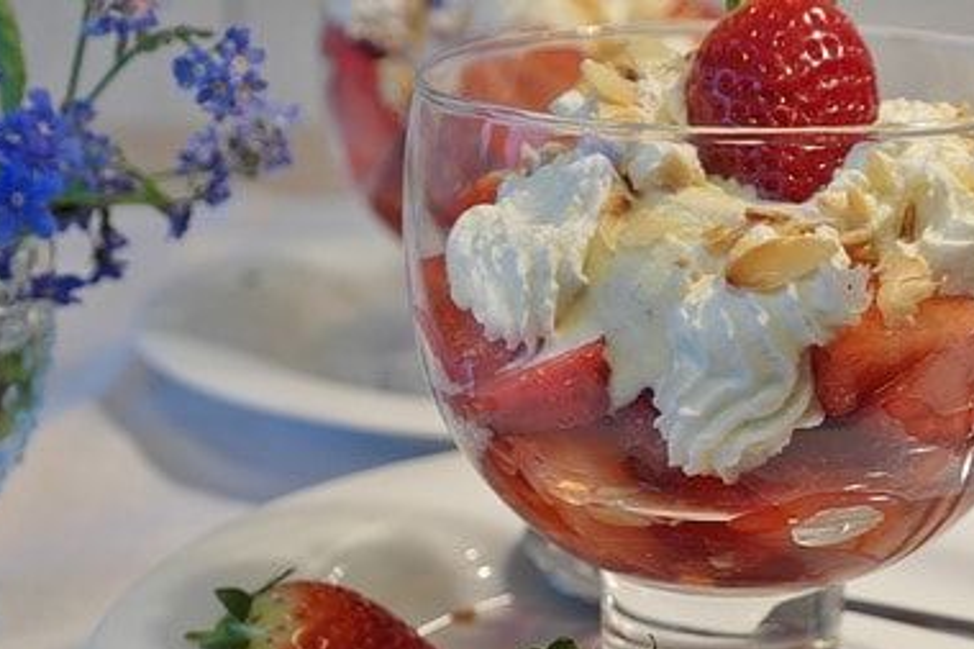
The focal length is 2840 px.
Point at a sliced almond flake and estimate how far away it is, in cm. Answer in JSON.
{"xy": [780, 262], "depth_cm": 40.0}
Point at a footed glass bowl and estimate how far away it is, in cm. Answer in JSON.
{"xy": [744, 339], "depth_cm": 40.3}
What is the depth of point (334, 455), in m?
0.590
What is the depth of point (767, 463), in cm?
41.3
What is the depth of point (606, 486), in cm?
42.7
